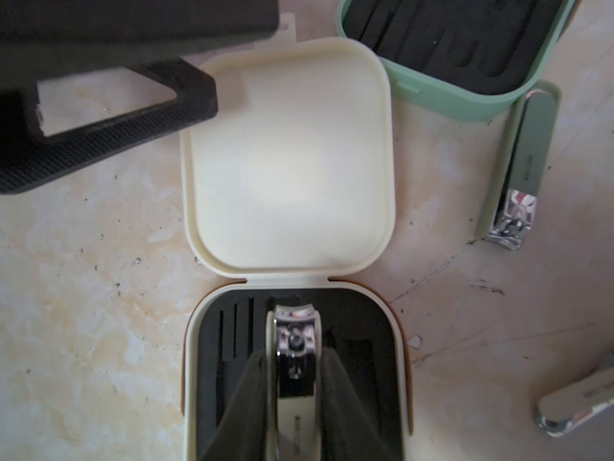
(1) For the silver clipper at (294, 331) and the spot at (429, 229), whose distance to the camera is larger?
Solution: the spot at (429, 229)
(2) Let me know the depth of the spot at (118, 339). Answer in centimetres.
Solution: roughly 15.2 cm
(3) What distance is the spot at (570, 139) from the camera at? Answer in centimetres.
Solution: roughly 14.6 cm
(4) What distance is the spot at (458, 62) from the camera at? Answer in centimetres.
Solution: roughly 14.4 cm
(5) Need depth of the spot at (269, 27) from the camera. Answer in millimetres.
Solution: roughly 63 mm
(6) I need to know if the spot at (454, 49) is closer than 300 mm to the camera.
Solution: yep
